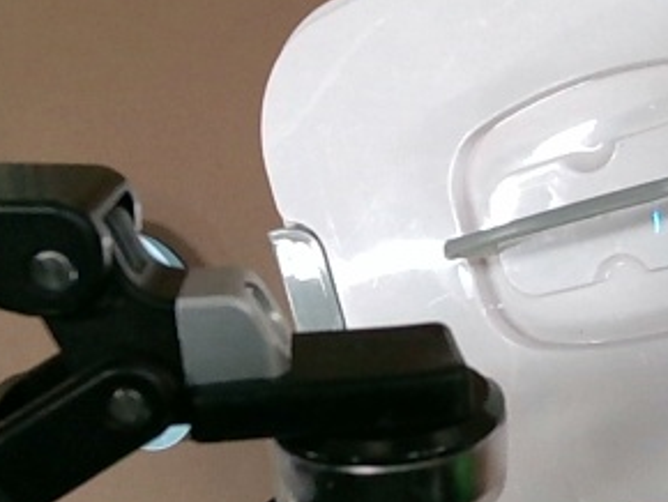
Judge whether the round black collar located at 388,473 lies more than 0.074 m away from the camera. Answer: yep
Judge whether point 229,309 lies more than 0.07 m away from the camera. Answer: yep
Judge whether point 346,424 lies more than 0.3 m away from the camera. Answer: nope
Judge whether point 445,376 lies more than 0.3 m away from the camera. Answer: nope
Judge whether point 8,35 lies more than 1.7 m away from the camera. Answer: nope
